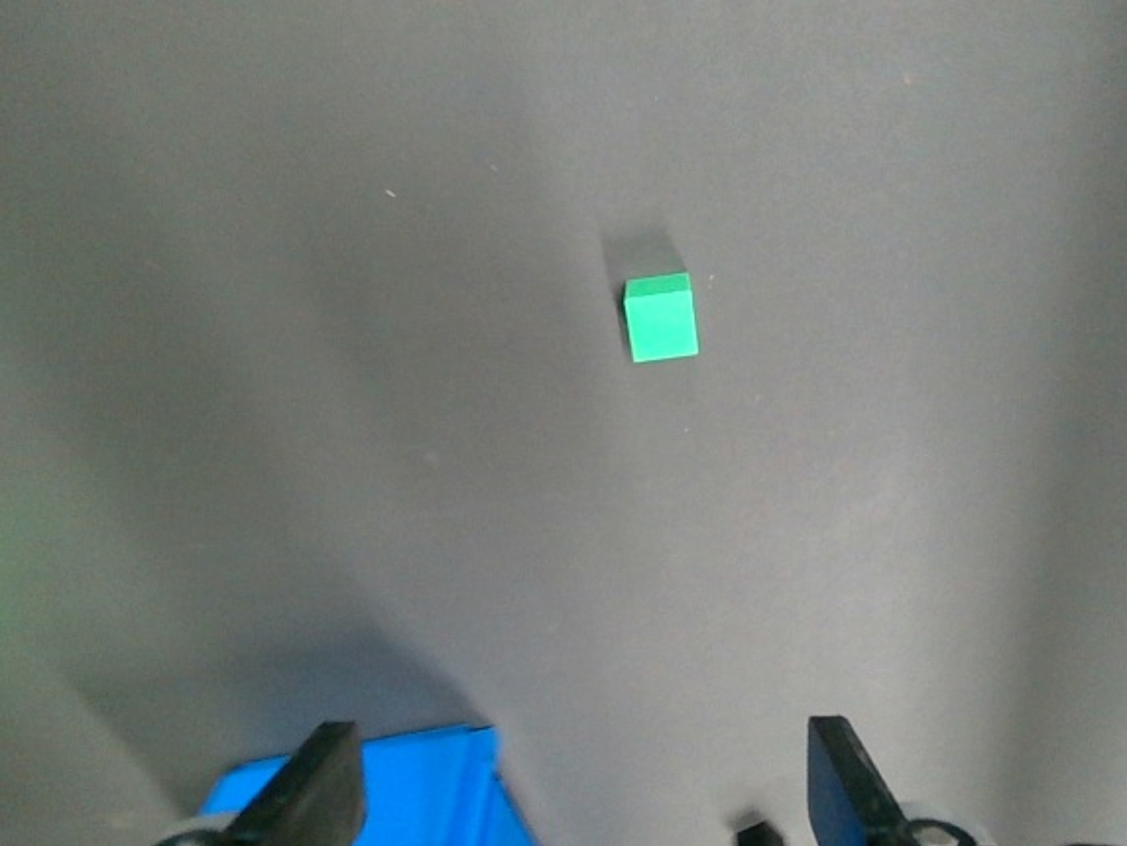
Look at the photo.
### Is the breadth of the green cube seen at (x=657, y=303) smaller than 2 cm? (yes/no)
no

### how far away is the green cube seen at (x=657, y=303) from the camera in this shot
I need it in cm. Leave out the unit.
39.7

